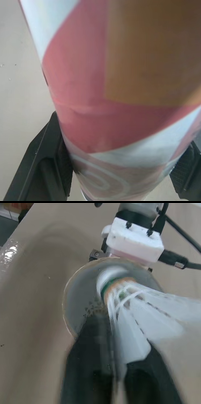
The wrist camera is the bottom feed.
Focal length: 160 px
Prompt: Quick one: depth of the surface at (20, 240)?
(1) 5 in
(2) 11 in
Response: (2)

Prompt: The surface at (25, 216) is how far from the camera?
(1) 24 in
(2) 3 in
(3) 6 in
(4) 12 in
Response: (4)

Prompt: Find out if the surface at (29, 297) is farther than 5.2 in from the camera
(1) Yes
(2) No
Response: (1)

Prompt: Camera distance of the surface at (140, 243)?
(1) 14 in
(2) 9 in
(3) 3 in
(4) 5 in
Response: (4)

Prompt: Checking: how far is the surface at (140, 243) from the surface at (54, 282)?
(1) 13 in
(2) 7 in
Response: (2)

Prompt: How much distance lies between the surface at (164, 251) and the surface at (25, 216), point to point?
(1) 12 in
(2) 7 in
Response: (1)

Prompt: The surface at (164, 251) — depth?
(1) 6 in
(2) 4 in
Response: (1)

